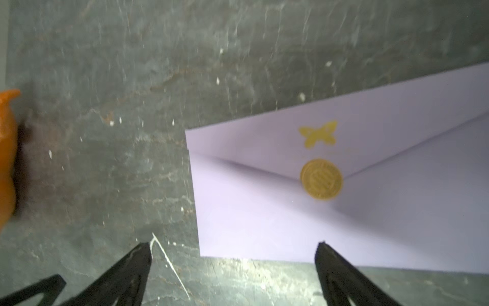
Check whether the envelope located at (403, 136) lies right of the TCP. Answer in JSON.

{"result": true}

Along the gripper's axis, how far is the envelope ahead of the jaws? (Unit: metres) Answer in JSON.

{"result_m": 0.040}

